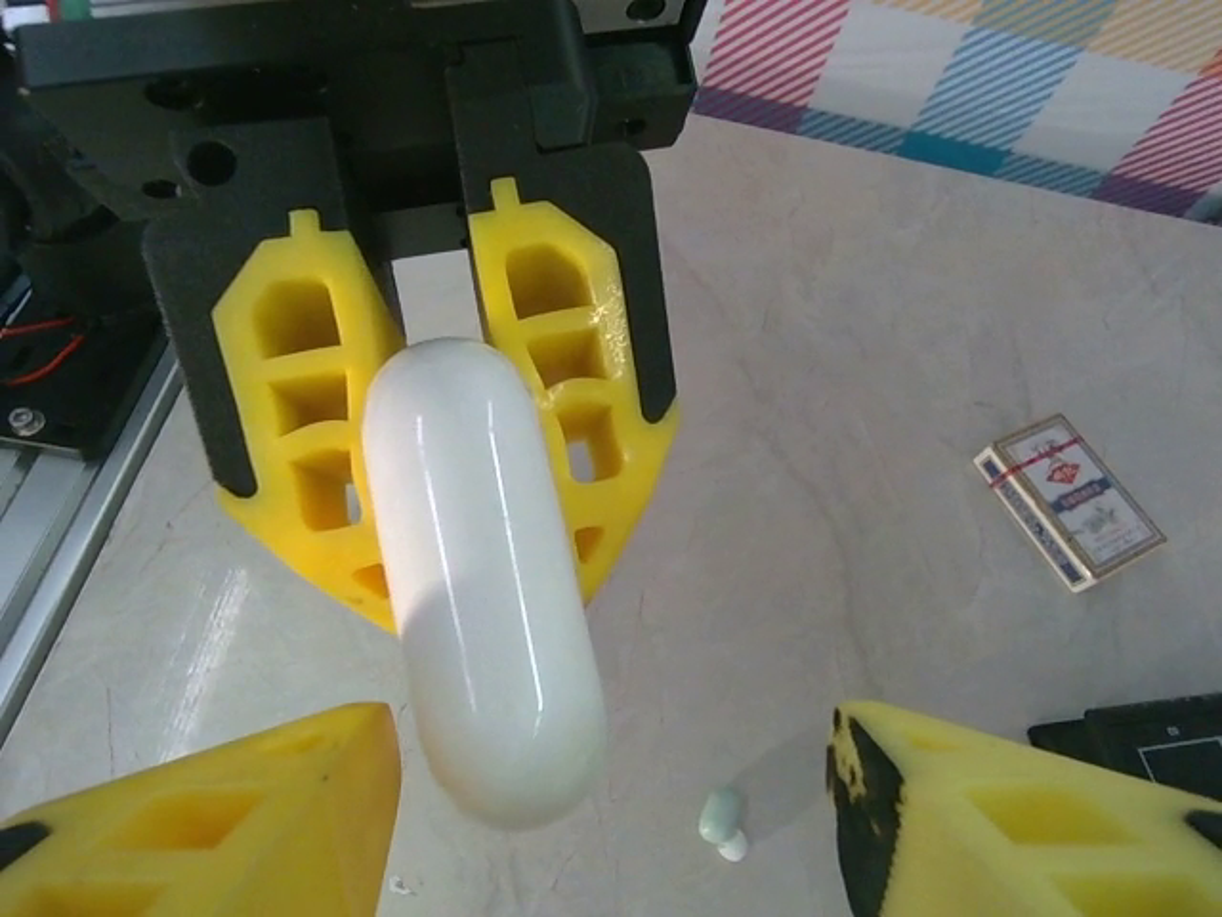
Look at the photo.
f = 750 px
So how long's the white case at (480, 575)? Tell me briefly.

Estimated 5.7 cm.

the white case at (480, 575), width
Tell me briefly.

I'd say 2.1 cm.

